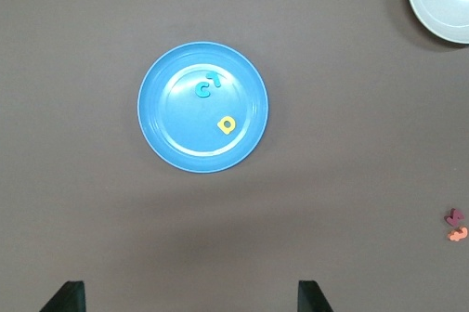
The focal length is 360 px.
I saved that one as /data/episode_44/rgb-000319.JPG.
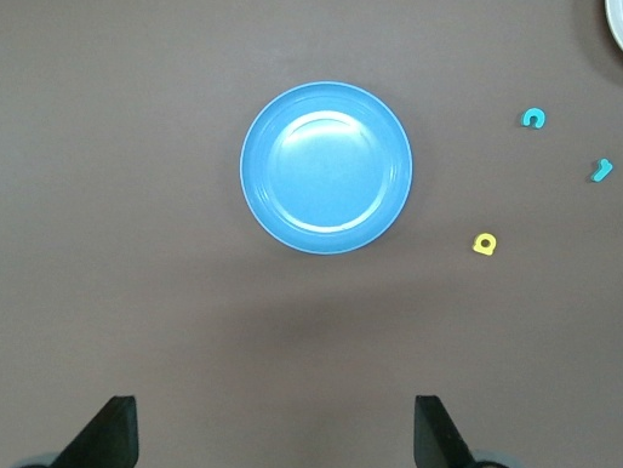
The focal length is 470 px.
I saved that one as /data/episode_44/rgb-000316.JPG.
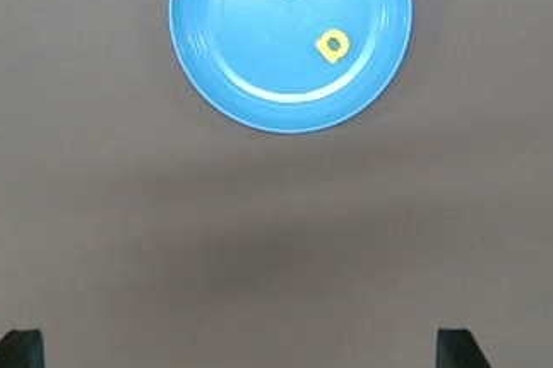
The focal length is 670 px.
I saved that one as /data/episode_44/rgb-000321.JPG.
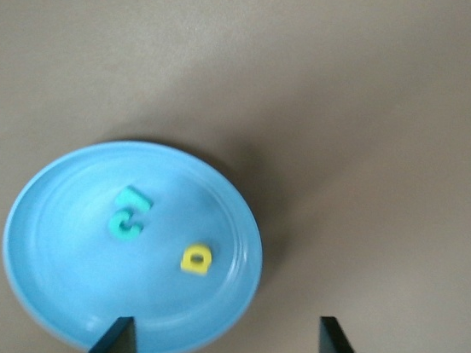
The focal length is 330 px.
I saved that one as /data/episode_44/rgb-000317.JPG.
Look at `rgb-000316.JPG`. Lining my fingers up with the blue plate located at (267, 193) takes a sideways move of 4 cm left.
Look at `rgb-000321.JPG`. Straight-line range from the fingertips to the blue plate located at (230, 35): 41 cm.
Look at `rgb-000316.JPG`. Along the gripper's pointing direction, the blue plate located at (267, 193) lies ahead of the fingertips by 40 cm.
